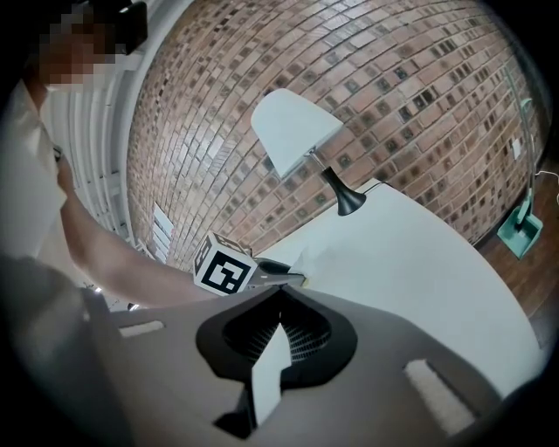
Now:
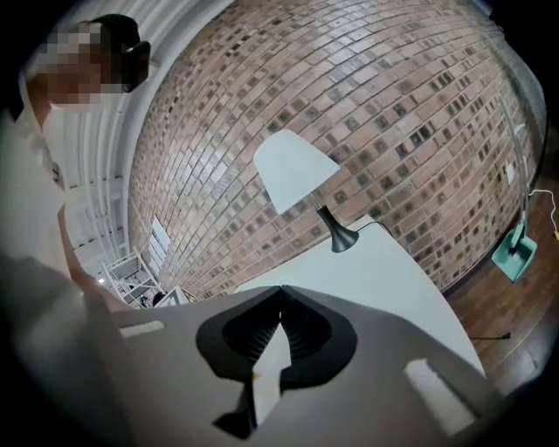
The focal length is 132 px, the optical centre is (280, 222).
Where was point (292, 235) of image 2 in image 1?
[295, 204]
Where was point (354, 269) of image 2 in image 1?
[364, 227]
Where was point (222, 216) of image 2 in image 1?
[222, 191]
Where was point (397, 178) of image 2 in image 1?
[402, 141]
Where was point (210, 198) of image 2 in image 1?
[209, 175]
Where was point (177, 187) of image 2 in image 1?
[174, 169]
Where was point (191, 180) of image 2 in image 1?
[188, 159]
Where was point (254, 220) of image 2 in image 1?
[256, 192]
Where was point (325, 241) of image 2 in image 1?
[330, 208]
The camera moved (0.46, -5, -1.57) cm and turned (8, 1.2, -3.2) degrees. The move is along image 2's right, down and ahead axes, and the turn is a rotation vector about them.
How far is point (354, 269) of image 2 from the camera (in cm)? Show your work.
Same point in image 1: (364, 227)
Lens distortion: too large to triangulate
Depth by eye ~ 26.5 cm
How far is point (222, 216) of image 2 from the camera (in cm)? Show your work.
Same point in image 1: (222, 191)
Lens distortion: small
Corrected for the turn = (222, 191) rotated by (-8, -1.2, 3.2) degrees = (221, 207)
Parallax in y = 207 - 216 = -9 px, too small to triangulate
Depth by eye ~ 65.3 cm
